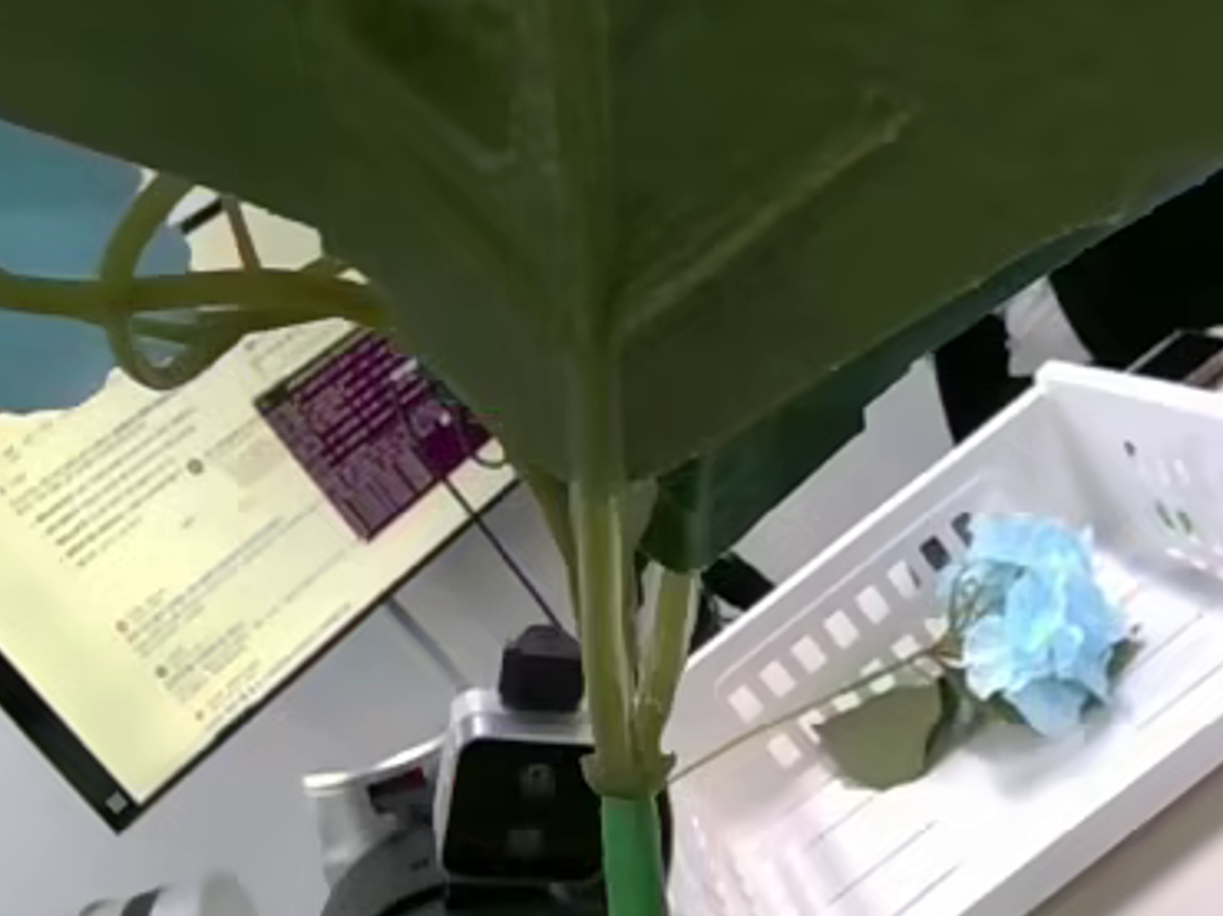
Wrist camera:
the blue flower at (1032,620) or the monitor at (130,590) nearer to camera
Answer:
the blue flower
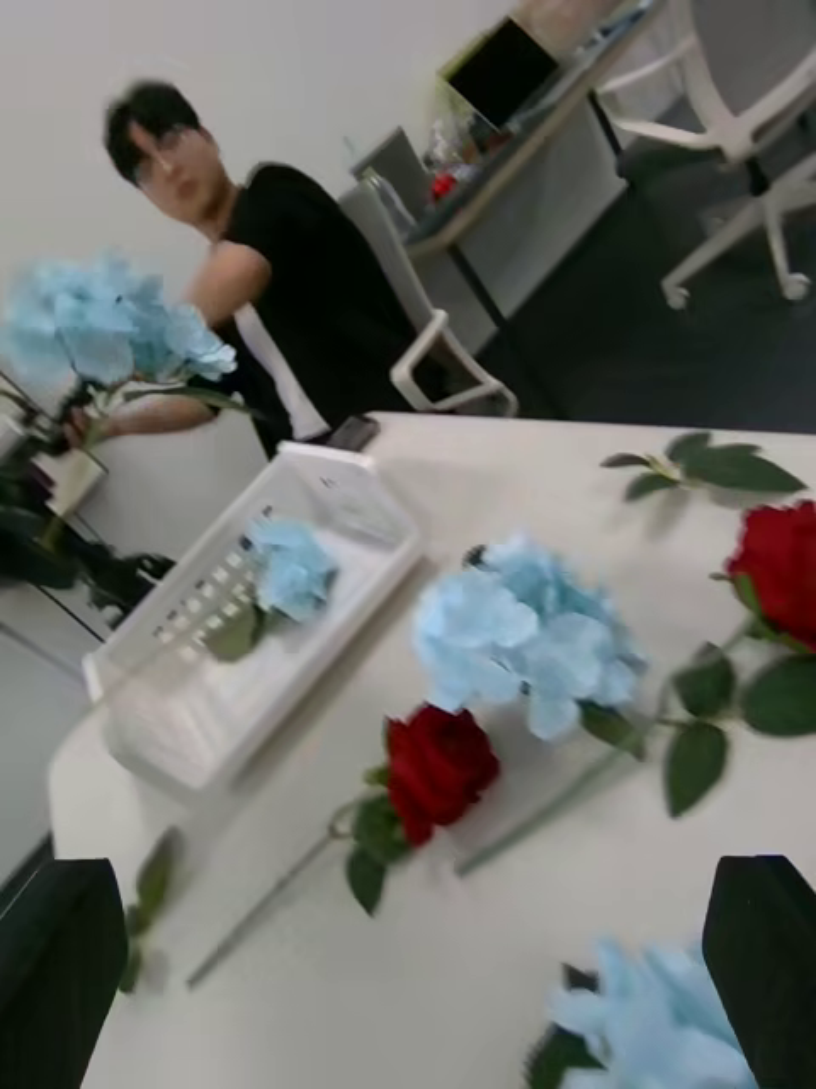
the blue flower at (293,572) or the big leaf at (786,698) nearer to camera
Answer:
the big leaf
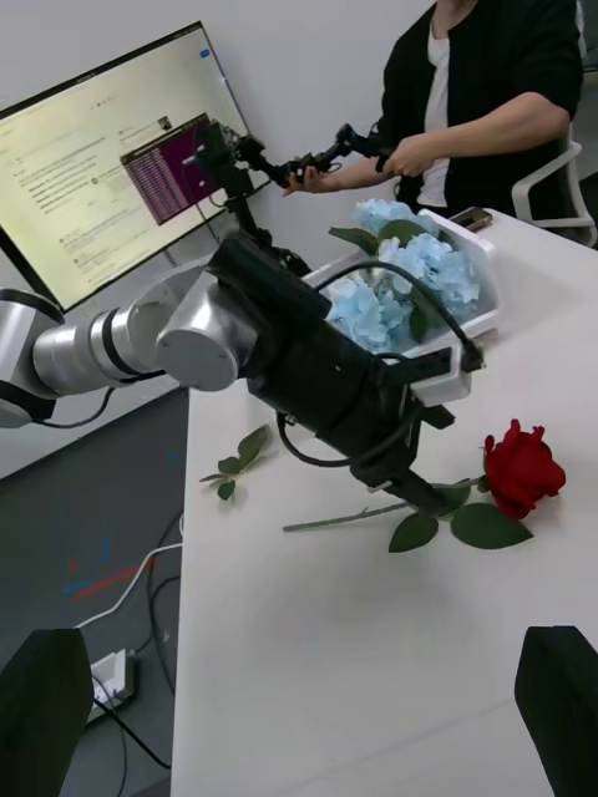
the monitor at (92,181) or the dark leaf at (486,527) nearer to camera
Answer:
the dark leaf
